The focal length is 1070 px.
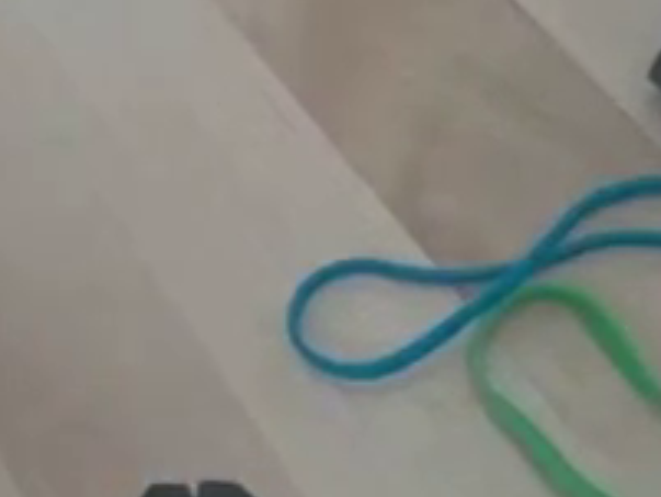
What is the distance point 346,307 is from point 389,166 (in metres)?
0.032

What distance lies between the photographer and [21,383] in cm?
21.4

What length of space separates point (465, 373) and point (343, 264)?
3.2 cm

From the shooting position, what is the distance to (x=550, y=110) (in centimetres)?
23.2

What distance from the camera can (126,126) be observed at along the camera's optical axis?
0.239 meters

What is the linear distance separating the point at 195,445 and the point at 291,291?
0.121 feet

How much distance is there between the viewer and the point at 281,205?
0.746 feet

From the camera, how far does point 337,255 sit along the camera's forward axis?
0.221 metres

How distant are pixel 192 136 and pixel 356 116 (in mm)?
35

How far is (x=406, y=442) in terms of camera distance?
0.204 meters

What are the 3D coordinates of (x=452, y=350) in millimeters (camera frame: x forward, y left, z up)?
(211, -22, -20)

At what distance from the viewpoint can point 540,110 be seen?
23.2cm

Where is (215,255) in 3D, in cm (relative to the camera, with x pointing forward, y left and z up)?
(22.3, 2.4, -0.1)

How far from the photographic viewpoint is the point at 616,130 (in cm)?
22.8

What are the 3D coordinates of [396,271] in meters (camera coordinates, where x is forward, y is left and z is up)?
(0.219, -0.012, -0.005)

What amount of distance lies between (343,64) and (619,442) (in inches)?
3.80

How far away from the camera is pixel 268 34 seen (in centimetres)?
24.6
